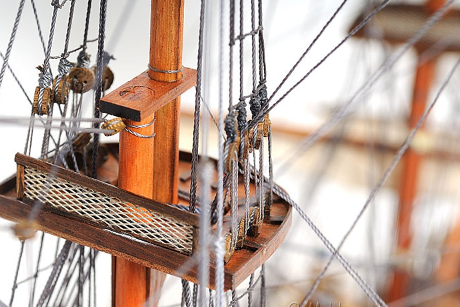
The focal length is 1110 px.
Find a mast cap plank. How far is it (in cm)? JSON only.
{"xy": [145, 95], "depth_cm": 27.4}
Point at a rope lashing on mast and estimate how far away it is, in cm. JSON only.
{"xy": [122, 126], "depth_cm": 27.4}
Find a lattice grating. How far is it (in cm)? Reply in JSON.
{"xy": [108, 211], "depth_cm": 27.7}
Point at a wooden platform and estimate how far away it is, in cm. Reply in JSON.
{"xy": [142, 247], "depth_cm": 27.5}
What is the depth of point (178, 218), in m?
0.267
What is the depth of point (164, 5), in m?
0.277
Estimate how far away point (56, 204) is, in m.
0.283
